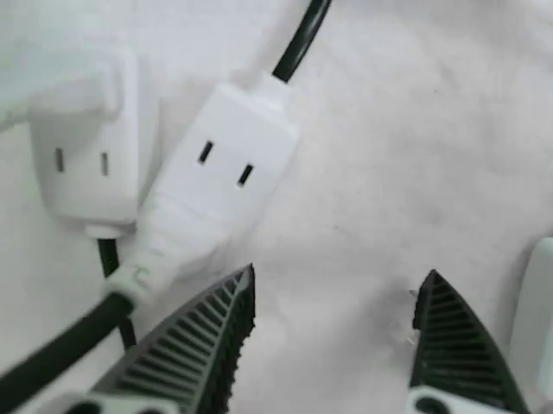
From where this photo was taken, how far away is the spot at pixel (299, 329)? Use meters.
About 0.147 meters
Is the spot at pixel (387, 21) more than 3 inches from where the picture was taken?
Yes
